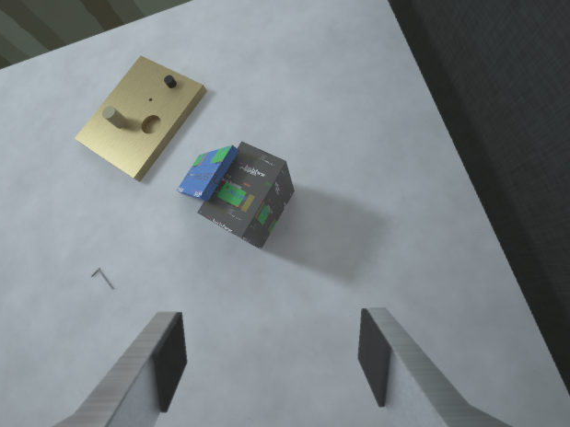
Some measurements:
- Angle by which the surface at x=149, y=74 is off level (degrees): 0
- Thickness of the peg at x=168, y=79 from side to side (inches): 0.6
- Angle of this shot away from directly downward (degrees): 18
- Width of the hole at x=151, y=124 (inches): 1.4
